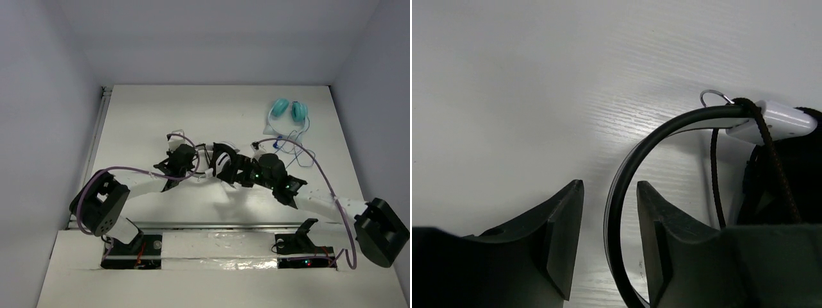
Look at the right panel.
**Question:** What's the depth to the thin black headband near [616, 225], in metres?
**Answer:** 0.131 metres

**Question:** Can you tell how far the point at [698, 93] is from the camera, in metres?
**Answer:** 0.210 metres

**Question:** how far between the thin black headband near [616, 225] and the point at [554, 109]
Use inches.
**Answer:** 4.0 inches

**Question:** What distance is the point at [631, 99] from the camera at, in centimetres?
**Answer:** 19.8 centimetres

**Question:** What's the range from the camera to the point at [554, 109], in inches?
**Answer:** 7.3 inches

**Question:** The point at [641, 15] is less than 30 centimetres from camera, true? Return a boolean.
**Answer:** true

